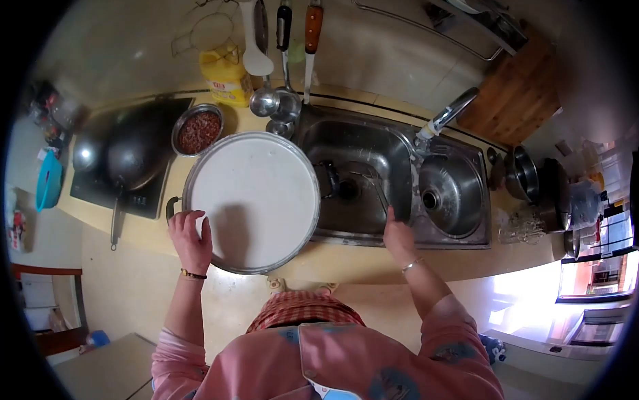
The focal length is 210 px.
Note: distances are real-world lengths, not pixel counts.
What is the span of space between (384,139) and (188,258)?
0.703m

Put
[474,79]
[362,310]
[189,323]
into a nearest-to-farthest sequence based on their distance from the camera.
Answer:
1. [189,323]
2. [474,79]
3. [362,310]

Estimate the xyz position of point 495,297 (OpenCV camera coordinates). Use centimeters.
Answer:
(248.3, 140.0, 195.8)

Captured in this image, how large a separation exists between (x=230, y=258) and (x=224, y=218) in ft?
0.315

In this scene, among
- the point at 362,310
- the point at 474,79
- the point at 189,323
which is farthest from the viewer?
the point at 362,310

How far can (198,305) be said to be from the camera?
0.313 m

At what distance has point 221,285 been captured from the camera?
1.230 metres

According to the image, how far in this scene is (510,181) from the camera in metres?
0.604

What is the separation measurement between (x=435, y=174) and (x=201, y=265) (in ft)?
2.964

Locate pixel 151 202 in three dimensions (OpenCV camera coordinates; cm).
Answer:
(-52.7, 0.8, 50.8)

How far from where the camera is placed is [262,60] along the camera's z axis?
1.136ft

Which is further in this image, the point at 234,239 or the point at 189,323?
the point at 234,239

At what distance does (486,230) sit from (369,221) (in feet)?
1.643

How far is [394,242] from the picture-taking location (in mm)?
471

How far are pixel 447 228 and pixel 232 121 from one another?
910mm

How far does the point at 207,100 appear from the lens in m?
0.602

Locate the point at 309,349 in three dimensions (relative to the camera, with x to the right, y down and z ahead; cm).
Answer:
(-1.5, 20.4, 23.6)

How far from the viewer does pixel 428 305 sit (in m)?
0.342

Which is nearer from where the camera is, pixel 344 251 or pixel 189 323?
pixel 189 323

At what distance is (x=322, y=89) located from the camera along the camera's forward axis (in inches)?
23.82

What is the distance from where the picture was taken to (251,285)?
1218 mm

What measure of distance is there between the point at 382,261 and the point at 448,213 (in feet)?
1.542

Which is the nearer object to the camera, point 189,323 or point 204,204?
point 189,323
